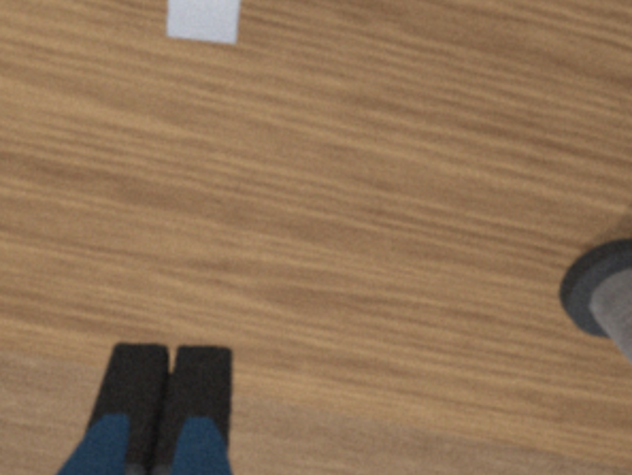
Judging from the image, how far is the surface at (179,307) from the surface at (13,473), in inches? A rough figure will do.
approx 54 inches
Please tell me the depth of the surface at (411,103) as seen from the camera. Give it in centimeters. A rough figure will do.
Close to 44 centimeters.
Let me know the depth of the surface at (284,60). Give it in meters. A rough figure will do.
About 0.42 meters.
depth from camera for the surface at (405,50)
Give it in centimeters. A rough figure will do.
It's 42 centimeters away.
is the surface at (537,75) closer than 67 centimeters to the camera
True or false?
true
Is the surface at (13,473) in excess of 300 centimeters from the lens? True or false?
false
